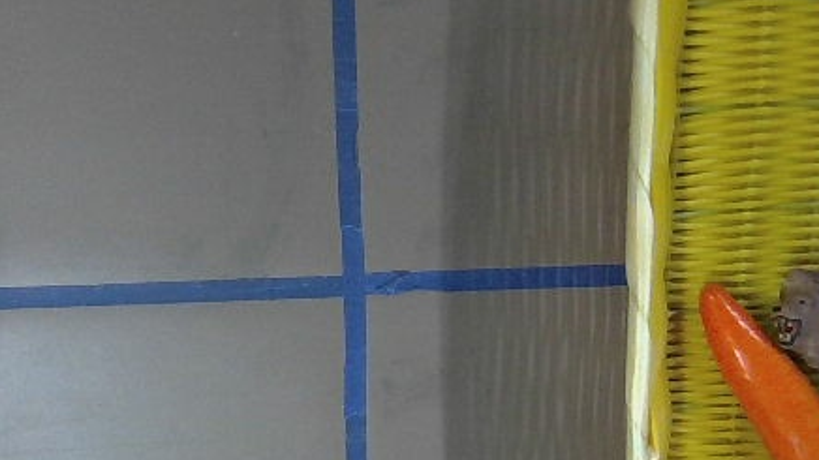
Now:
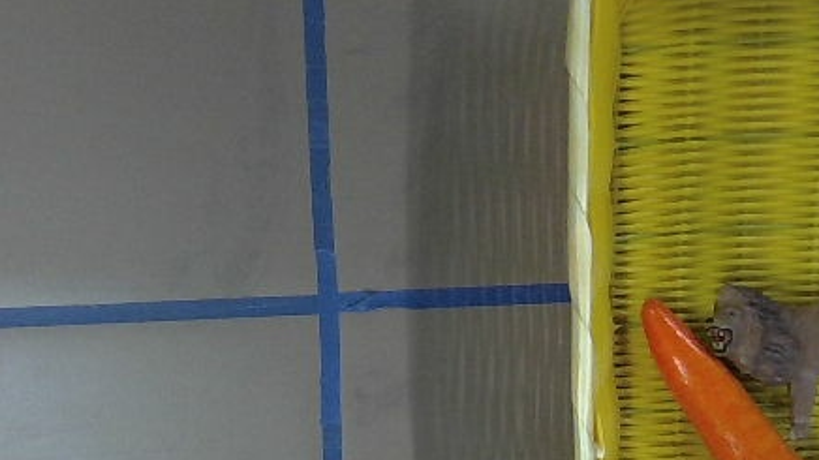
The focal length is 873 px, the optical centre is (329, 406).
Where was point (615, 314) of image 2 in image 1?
[669, 299]
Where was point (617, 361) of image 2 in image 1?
[670, 351]
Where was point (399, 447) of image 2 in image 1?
[428, 442]
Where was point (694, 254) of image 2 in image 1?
[759, 234]
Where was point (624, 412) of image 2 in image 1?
[676, 406]
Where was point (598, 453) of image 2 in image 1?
[652, 457]
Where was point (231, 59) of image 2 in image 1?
[249, 11]
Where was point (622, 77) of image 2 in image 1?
[687, 35]
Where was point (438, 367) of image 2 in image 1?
[473, 355]
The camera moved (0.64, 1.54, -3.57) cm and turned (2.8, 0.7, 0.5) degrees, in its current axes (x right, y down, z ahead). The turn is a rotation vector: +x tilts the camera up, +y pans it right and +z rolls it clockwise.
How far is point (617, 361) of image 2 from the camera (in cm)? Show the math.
Match in image 1: (670, 351)
Lens distortion: small
Without the rotation = (670, 351) rotated by (-2.8, -0.7, -0.5) degrees = (657, 391)
Shift in x = 657 - 617 = 40 px
Pixels from centre = 657 - 329 = 328 px
Depth = (focal length * move right - pixels from centre * move ahead) / shift = (873 * 0.64 - 328 * (-3.57)) / 40 = (558.72 - (-1170.96)) / 40 = 1729.68 / 40 = 43.2 cm
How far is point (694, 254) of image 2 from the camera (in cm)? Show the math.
Match in image 1: (759, 234)
Lens distortion: small
Without the rotation = (759, 234) rotated by (-2.8, -0.7, -0.5) degrees = (741, 275)
Shift in x = 741 - 694 = 47 px
Pixels from centre = 741 - 329 = 412 px
Depth = (focal length * move right - pixels from centre * move ahead) / shift = (873 * 0.64 - 412 * (-3.57)) / 47 = (558.72 - (-1470.84)) / 47 = 2029.56 / 47 = 43.2 cm
